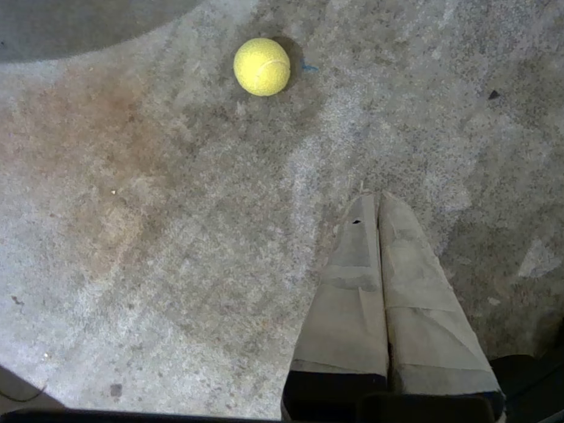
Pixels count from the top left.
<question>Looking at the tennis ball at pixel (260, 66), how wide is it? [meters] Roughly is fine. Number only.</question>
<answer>0.06</answer>
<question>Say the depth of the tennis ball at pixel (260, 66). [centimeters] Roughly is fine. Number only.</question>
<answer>45</answer>
